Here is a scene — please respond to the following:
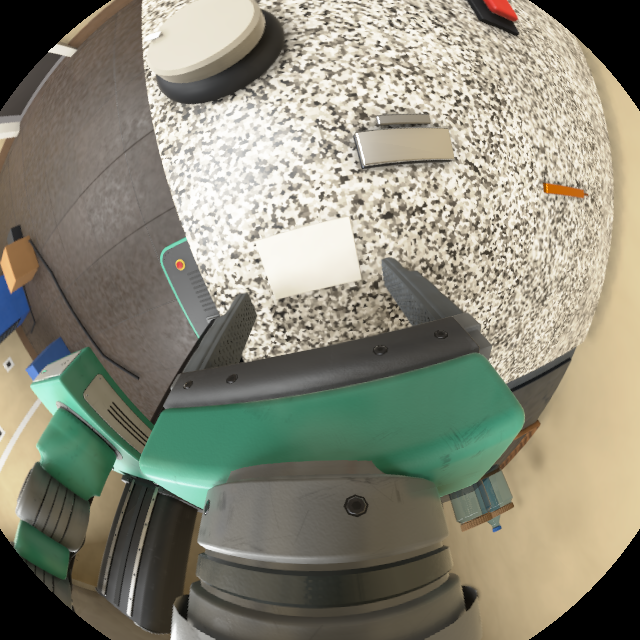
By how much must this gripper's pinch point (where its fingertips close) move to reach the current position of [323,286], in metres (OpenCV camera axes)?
(0.007, -0.007, 0.041)

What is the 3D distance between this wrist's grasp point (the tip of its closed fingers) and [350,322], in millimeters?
81

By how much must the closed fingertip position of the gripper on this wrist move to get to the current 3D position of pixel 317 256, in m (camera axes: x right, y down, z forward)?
(0.001, -0.033, 0.026)

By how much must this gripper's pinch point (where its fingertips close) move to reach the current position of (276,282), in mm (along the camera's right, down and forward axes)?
(-40, -11, 38)

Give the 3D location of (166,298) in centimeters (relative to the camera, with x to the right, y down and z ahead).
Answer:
(-91.8, -12.9, 116.3)

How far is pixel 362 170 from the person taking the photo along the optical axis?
0.559ft

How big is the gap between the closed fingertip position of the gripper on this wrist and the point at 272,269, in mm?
57

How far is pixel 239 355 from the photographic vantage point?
144mm

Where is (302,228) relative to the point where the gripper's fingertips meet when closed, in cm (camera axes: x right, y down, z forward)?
(-1.2, -5.6, 1.2)

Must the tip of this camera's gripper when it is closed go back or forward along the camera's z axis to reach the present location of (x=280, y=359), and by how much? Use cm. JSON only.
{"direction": "back", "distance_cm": 10.7}

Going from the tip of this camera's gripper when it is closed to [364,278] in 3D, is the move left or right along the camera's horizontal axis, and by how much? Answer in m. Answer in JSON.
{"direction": "right", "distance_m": 0.048}

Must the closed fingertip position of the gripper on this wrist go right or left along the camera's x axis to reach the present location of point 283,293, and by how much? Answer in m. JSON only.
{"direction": "left", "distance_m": 0.033}

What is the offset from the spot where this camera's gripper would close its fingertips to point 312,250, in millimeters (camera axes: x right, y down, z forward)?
(-4, -38, 23)

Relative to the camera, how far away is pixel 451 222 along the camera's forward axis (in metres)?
0.192

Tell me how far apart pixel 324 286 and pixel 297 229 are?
0.203 feet

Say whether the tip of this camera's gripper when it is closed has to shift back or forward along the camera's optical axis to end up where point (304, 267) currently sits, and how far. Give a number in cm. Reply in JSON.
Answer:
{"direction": "forward", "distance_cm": 3.1}

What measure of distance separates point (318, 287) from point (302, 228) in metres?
0.060

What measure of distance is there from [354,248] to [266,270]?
3.40 inches

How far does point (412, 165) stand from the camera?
0.544ft

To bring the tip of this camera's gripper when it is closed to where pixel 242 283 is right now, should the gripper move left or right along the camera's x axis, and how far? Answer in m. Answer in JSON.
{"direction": "left", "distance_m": 0.076}
